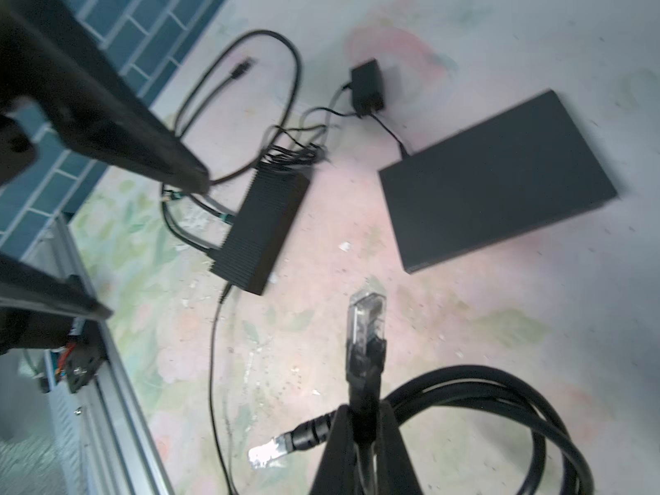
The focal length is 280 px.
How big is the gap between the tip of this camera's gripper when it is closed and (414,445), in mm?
161

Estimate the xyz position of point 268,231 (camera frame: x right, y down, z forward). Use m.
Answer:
(-0.066, -0.015, 0.322)

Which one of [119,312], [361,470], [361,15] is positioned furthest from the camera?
[119,312]

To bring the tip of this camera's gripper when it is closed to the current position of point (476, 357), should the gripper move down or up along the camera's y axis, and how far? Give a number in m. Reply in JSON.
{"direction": "down", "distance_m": 0.028}

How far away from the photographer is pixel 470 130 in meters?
0.242

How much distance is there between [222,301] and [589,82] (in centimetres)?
42.4

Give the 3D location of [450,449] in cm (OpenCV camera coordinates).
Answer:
(9.2, 14.3, 19.7)

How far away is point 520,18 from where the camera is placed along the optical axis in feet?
0.924

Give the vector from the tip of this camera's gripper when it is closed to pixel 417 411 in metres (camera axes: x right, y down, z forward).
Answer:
(0.022, 0.002, 0.005)

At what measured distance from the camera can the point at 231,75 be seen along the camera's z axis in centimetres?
50.8

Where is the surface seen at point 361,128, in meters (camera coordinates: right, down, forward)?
(0.041, -0.132, 0.338)

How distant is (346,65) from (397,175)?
211 mm

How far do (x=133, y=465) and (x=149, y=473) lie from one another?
0.100 ft

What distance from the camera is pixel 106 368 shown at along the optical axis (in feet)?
1.402

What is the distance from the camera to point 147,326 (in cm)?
41.3

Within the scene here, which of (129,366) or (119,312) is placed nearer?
(129,366)

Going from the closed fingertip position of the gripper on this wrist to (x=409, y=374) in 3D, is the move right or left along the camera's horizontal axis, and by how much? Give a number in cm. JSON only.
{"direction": "right", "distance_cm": 5.9}

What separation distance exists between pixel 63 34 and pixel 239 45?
0.531 m

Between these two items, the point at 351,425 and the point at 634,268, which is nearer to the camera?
the point at 351,425

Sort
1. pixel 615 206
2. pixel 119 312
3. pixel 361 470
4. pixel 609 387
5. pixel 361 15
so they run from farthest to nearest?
1. pixel 119 312
2. pixel 361 15
3. pixel 615 206
4. pixel 609 387
5. pixel 361 470

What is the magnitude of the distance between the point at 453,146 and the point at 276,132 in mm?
248

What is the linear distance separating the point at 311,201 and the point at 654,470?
1.127 feet

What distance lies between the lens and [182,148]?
4.47 inches

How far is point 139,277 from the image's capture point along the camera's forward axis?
457 mm

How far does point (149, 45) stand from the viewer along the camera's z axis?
24.77 inches

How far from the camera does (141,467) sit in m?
0.339

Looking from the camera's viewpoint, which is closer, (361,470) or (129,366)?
(361,470)
